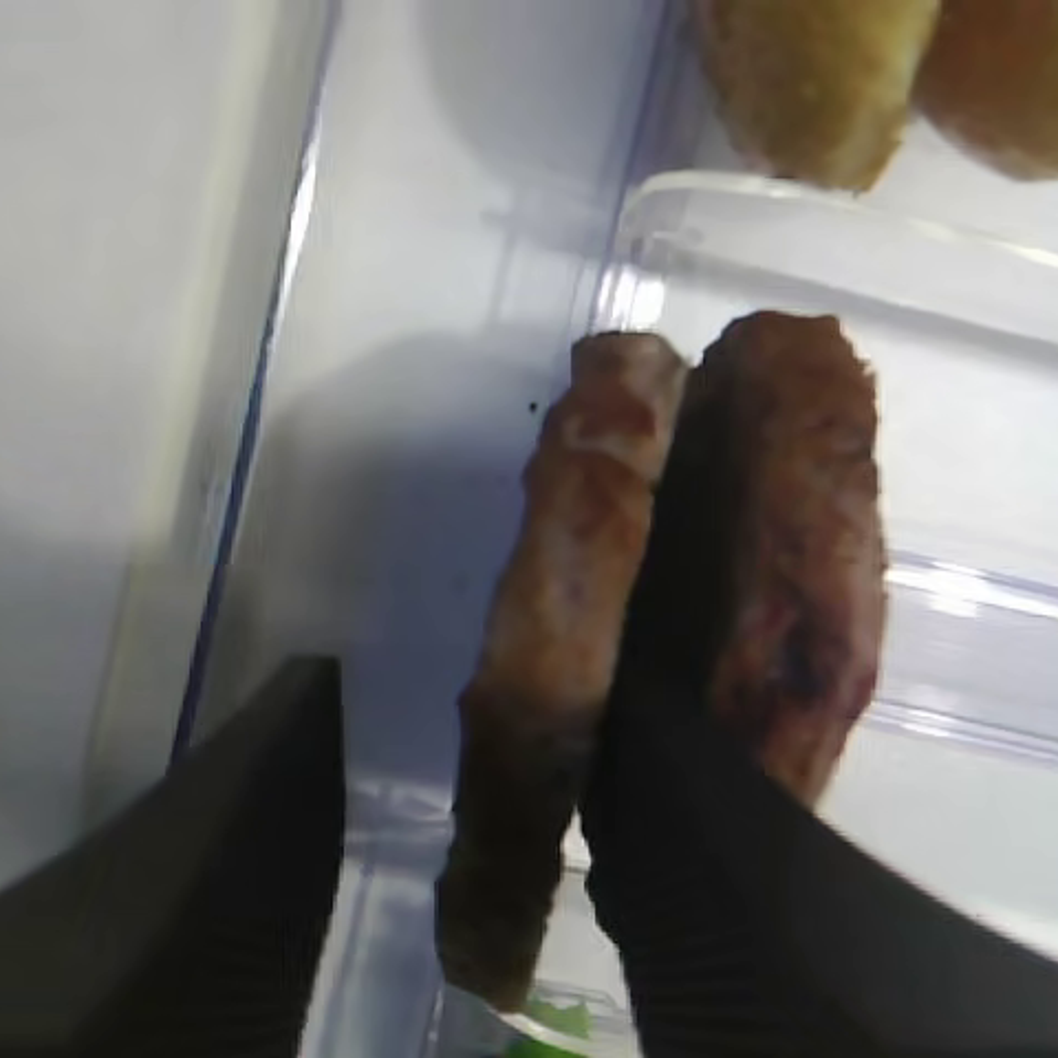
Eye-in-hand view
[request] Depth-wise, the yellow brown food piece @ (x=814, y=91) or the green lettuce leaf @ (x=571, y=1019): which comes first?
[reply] yellow brown food piece
